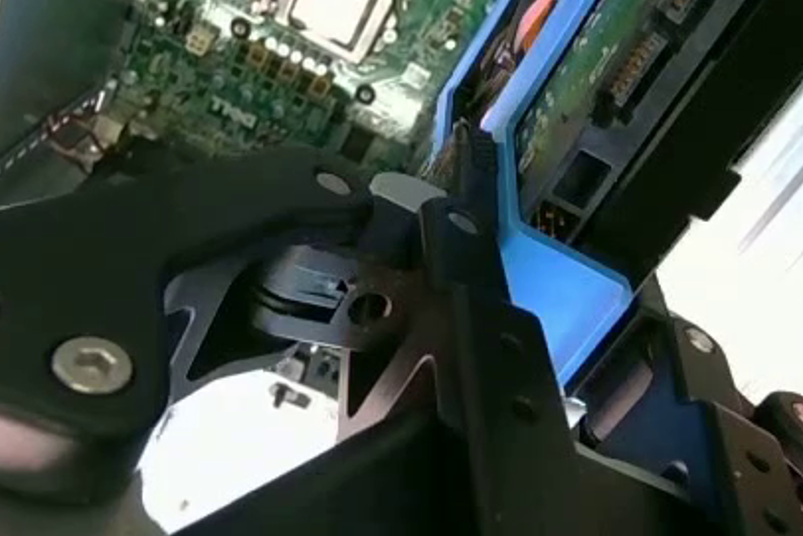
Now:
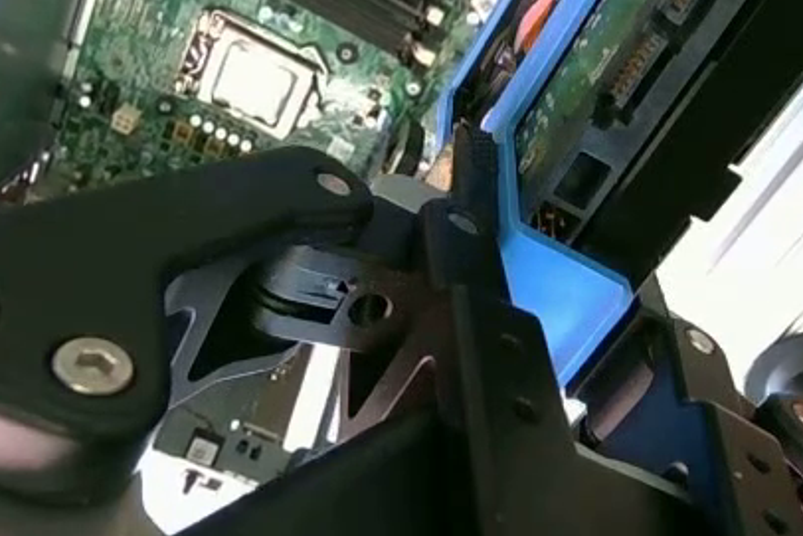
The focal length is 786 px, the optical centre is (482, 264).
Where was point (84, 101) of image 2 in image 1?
[158, 22]
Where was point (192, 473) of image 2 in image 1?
[282, 388]
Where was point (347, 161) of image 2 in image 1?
[421, 90]
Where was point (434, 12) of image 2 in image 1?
out of view
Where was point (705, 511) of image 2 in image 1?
on the gripper
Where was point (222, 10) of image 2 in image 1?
out of view
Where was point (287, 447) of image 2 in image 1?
hidden
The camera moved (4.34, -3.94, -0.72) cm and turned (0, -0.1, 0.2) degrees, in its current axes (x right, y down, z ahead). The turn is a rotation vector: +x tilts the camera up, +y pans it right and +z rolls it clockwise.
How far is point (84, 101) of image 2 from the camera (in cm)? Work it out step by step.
In image 1: (158, 22)
Lens distortion: small
With the camera's turn undone = (158, 22) rotated by (0, 0.1, -0.2) degrees = (159, 23)
Disparity in y = 23 - 101 = -78 px
Pixels from centre = 23 - 264 = -241 px
Depth = (focal length × move down - pixels from centre × move ahead) / disparity = (786 × (-3.94) - (-241) × (-0.72)) / (-78) = (-3096.84 - 173.52) / (-78) = -3270.36 / (-78) = 41.9 cm
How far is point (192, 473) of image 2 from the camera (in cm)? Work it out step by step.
In image 1: (282, 388)
Lens distortion: small
With the camera's turn undone = (282, 388) rotated by (0, 0.1, -0.2) degrees = (284, 389)
Disparity in x = 284 - 192 = 92 px
Pixels from centre = 284 - 482 = -198 px
Depth = (focal length × move right - pixels from centre × move ahead) / disparity = (786 × 4.34 - (-198) × (-0.72)) / 92 = (3411.24 - 142.56) / 92 = 3268.68 / 92 = 35.5 cm
